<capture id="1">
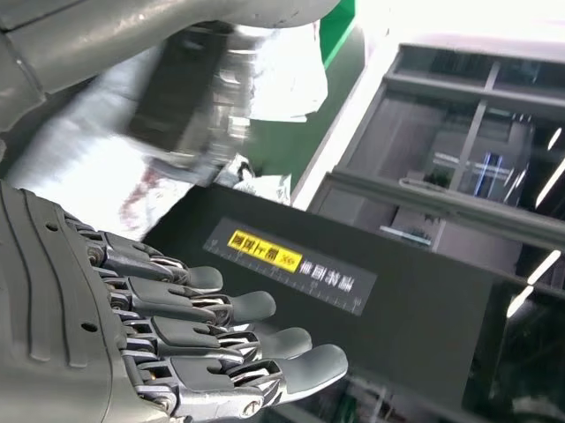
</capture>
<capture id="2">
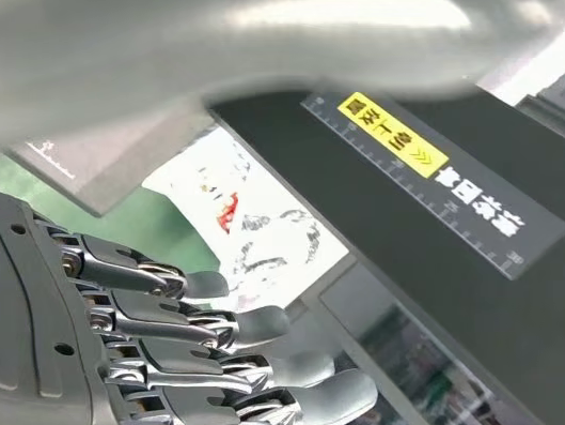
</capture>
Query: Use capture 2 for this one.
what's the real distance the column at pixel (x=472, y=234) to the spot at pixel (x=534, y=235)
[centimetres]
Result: Approximately 3.6 cm
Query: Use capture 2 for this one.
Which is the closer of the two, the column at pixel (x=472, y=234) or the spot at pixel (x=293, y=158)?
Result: The column at pixel (x=472, y=234)
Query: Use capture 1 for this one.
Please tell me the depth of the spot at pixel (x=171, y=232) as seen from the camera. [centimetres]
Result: Approximately 51.9 cm
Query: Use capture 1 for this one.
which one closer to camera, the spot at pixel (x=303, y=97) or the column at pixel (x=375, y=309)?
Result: The column at pixel (x=375, y=309)
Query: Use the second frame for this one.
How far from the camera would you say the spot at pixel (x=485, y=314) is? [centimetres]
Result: Approximately 28.7 cm
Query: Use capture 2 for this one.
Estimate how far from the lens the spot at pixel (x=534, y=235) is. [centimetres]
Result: Approximately 29.7 cm
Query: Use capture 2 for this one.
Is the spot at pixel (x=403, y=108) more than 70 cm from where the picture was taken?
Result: No
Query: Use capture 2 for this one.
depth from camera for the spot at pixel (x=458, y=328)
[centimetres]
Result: Approximately 28.9 cm
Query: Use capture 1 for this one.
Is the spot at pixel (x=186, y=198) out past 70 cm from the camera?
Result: No
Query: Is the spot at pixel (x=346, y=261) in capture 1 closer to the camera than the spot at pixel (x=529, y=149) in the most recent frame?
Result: No
